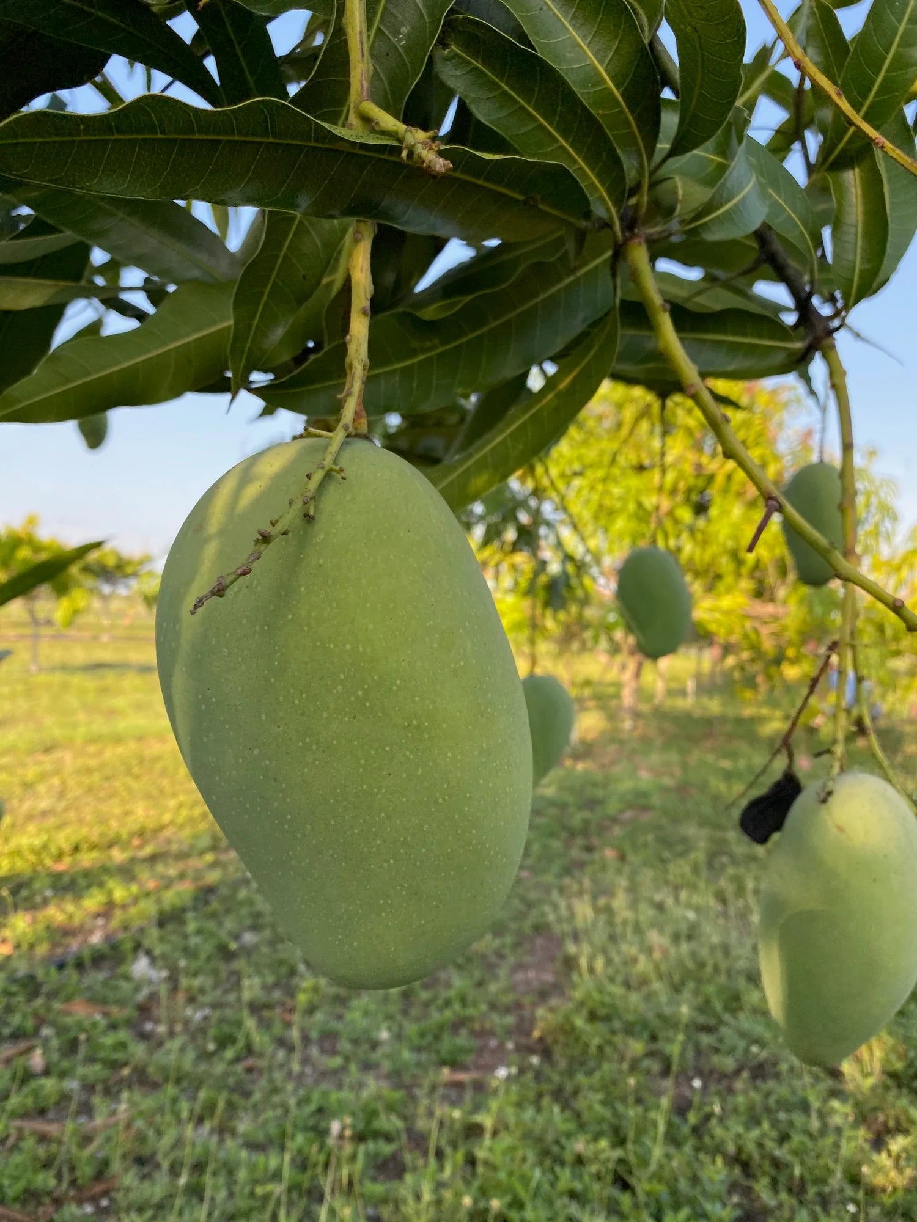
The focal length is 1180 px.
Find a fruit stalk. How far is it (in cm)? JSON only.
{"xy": [850, 558], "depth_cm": 39.7}
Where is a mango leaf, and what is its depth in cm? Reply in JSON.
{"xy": [462, 341], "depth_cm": 40.1}
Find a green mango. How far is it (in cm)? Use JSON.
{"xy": [352, 712], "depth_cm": 28.3}
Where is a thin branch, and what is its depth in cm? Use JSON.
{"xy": [791, 727], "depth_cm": 41.4}
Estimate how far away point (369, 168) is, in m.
0.296
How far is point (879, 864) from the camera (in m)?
0.417
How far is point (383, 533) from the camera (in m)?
0.295
